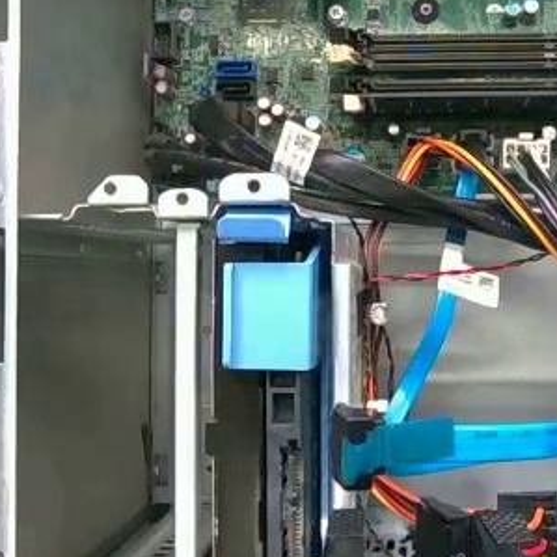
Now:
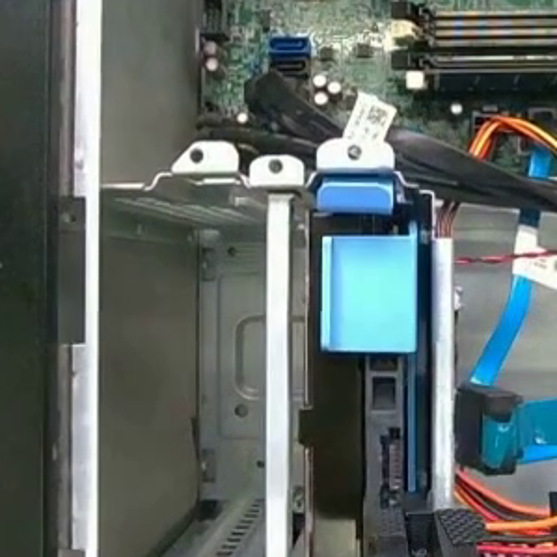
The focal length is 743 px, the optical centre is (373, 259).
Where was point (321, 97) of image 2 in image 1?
[265, 119]
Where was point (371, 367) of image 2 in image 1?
[271, 384]
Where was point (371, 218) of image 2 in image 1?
[274, 246]
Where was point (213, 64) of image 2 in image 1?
[162, 86]
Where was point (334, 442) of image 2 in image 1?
[238, 452]
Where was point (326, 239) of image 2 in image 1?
[228, 266]
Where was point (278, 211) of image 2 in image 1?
[185, 239]
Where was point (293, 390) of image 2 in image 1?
[201, 405]
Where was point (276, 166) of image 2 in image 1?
[182, 199]
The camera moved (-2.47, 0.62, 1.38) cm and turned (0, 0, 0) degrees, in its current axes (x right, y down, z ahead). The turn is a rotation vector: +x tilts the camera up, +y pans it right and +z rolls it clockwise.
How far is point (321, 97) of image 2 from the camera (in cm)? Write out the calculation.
Same point in image 1: (265, 119)
Lens distortion: small
Corrected for the turn = (265, 119) rotated by (0, 0, 0) degrees = (265, 119)
Parallax in x = 265 − 321 = -56 px
Pixels from centre = 265 − 373 = -108 px
Depth = (focal length × move right − pixels from centre × move ahead) / parallax = (743 × (-2.47) − (-108) × 1.38) / (-56) = (-1835.21 − (-149.04)) / (-56) = -1686.17 / (-56) = 30.1 cm
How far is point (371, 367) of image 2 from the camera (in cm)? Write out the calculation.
Same point in image 1: (271, 384)
Lens distortion: small
Corrected for the turn = (271, 384) rotated by (0, 0, 0) degrees = (271, 384)
Parallax in x = 271 − 371 = -100 px
Pixels from centre = 271 − 373 = -102 px
Depth = (focal length × move right − pixels from centre × move ahead) / parallax = (743 × (-2.47) − (-102) × 1.38) / (-100) = (-1835.21 − (-140.76)) / (-100) = -1694.45 / (-100) = 16.9 cm
